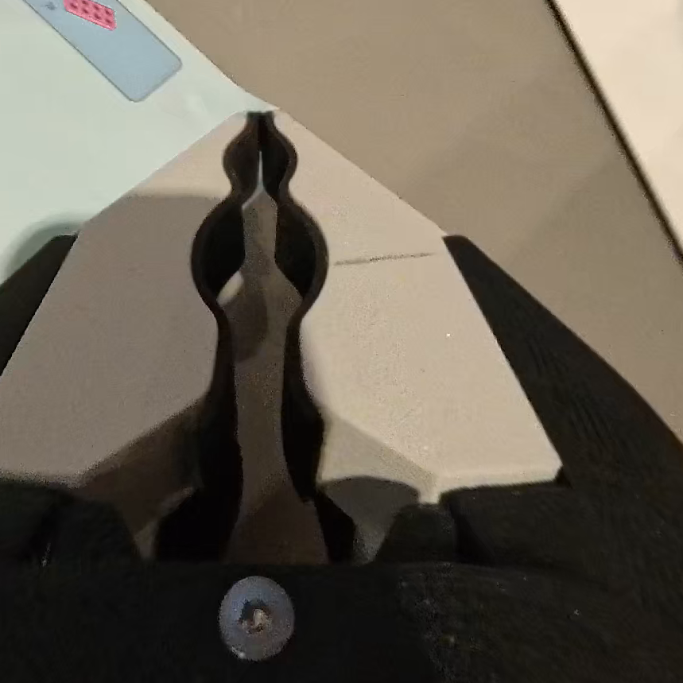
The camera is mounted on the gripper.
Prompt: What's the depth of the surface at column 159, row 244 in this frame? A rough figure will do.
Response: Roughly 9cm.

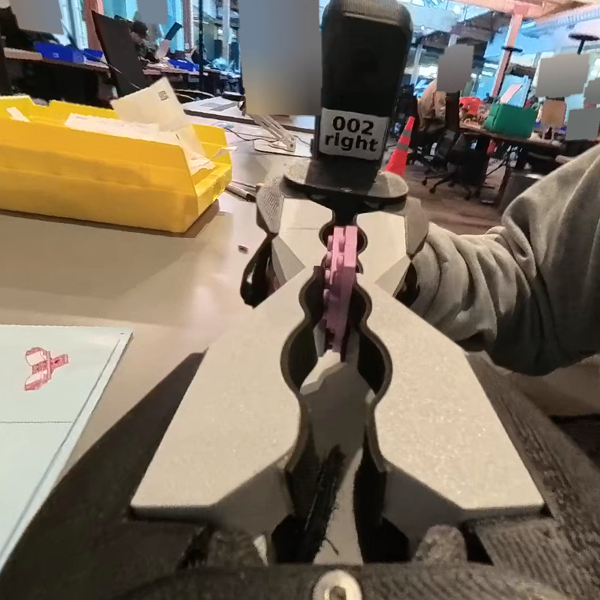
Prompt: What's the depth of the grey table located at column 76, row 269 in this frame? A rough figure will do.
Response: Roughly 40cm.

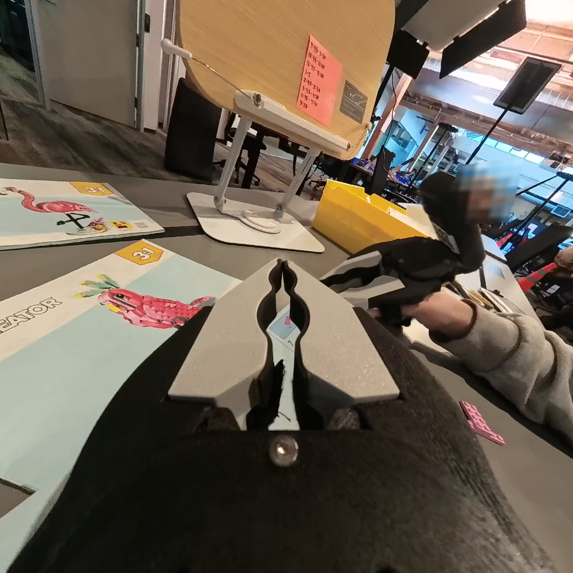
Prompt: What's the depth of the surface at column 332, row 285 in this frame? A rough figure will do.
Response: Roughly 30cm.

